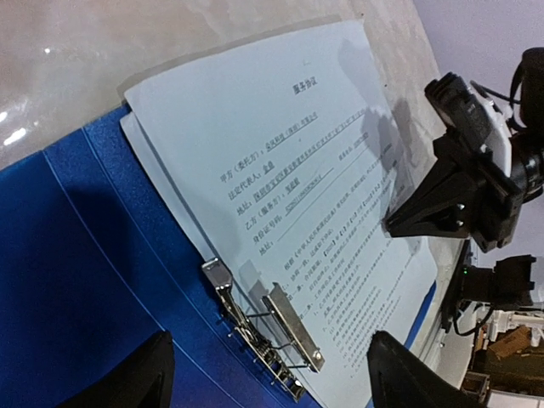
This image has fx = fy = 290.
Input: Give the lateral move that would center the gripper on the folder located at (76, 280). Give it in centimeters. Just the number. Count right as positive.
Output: -7.5
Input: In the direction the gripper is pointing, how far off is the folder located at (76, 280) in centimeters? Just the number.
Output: 0.8
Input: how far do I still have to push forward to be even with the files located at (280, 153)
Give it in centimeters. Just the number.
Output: 9.5
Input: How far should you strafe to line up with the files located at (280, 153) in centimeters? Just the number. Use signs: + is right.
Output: 0.5
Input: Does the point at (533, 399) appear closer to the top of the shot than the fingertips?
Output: no
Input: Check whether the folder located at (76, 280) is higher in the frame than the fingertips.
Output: yes
